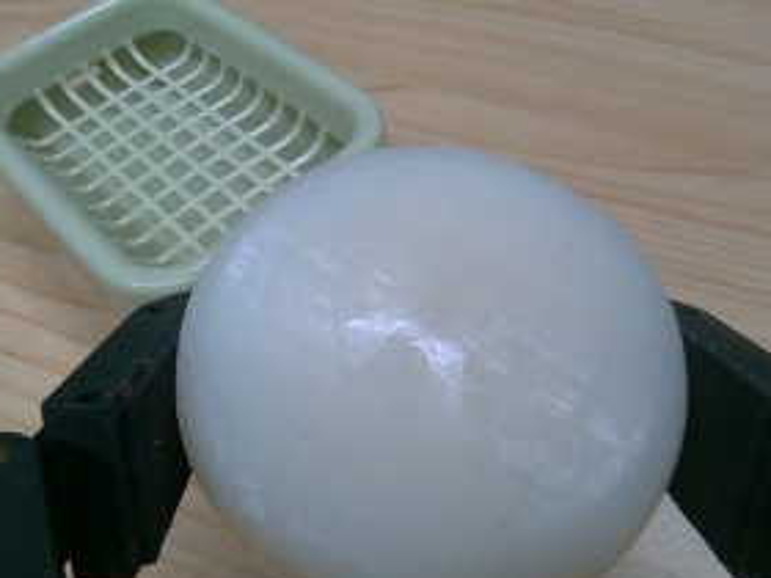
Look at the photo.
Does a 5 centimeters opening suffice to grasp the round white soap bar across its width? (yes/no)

No.

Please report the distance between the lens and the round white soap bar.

6.8 centimeters.

